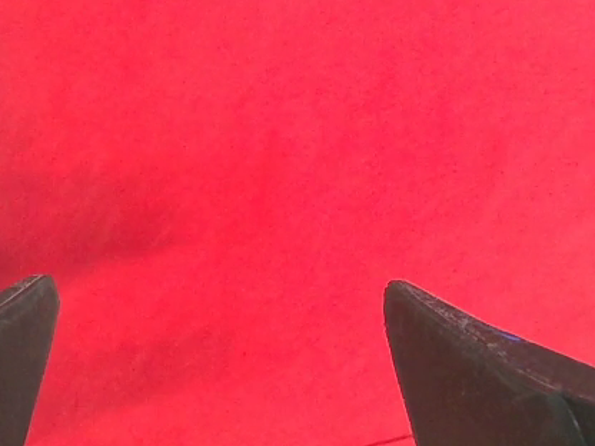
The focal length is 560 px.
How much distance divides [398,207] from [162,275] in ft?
0.319

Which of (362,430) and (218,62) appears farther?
(362,430)

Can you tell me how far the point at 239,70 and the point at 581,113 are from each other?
15.4cm

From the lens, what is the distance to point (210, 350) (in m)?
0.217

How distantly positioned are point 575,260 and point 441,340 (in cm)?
19.6

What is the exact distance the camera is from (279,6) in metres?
0.184

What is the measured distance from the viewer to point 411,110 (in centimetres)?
21.8

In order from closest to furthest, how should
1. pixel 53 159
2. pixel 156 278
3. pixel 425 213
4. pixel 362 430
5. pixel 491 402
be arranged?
pixel 491 402 → pixel 53 159 → pixel 156 278 → pixel 425 213 → pixel 362 430

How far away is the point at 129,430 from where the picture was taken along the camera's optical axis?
0.214 meters

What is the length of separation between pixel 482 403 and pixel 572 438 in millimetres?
24

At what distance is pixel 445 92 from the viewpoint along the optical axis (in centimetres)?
22.2

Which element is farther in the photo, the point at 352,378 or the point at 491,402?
the point at 352,378

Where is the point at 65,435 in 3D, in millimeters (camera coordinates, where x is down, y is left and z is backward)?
(81, 88, -203)

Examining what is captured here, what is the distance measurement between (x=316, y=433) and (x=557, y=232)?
0.143 meters

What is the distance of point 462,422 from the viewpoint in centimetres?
10.7

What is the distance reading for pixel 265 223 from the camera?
0.683ft

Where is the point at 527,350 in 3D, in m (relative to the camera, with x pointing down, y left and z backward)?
(0.022, -0.039, -0.102)

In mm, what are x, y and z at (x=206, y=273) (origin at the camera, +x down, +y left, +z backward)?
(19, 34, -205)

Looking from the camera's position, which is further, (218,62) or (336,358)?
(336,358)

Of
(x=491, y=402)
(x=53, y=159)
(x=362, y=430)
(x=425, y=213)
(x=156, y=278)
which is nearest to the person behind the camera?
(x=491, y=402)

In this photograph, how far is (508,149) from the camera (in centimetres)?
24.3

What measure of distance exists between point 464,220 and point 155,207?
0.432 ft

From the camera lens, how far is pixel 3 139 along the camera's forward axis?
0.161 m
